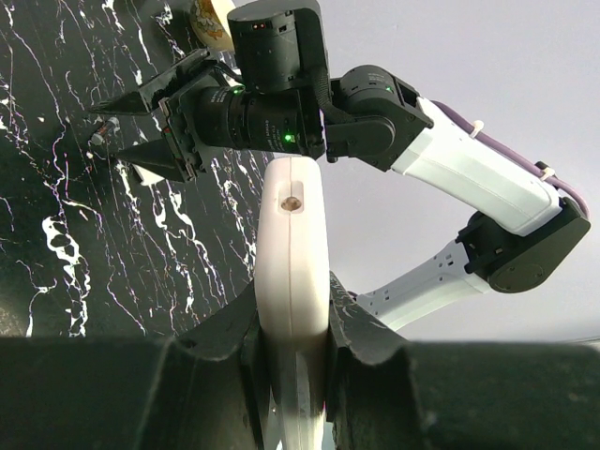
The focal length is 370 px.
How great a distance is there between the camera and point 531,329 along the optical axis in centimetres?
81.8

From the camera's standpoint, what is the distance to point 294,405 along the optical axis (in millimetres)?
102

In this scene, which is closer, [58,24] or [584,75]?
[58,24]

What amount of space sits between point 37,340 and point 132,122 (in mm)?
445

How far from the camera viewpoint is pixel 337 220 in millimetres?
884

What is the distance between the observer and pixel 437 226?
82.2 cm

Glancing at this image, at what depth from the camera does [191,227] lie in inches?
18.61

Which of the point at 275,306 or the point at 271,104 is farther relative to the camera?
the point at 271,104

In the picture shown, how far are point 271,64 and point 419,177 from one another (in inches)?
6.61

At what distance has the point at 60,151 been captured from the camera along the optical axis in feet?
1.06

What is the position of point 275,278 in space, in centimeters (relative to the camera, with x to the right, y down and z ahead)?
(-0.6, 1.1, 8.1)

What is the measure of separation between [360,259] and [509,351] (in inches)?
34.10

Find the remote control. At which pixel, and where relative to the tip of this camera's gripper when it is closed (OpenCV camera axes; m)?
(292,235), offset (0.000, -0.018, -0.064)

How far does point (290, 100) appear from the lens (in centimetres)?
29.7

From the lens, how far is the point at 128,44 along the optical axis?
1.500 ft

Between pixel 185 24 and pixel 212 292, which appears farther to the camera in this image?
pixel 185 24

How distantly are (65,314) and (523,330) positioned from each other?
89.1 centimetres

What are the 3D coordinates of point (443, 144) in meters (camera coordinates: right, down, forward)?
(0.123, -0.072, 0.315)
